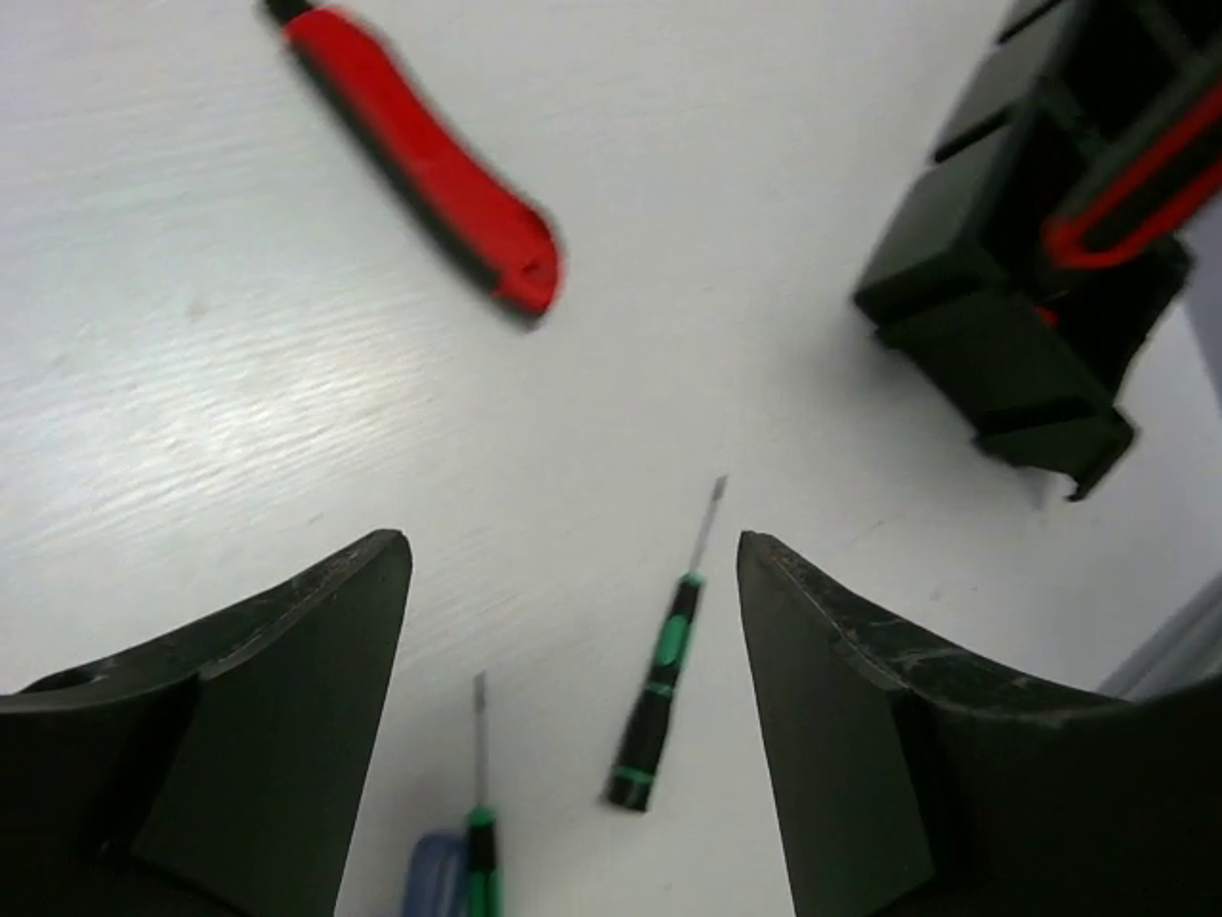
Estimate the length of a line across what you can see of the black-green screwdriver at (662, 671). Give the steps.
Actual size: about 14.5 cm
Endpoints: (624, 806), (718, 477)
Size in the image = sqrt((718 - 624)^2 + (806 - 477)^2) = 342 px
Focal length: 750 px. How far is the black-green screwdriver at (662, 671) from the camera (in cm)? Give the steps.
Depth = focal length * actual size / size in the image = 750 * 14.5 / 342 = 31.8 cm
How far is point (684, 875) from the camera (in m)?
0.312
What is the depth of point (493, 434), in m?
0.302
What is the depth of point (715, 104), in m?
0.373
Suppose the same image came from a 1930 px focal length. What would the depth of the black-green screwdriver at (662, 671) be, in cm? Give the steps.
Depth = focal length * actual size / size in the image = 1930 * 14.5 / 342 = 81.8 cm
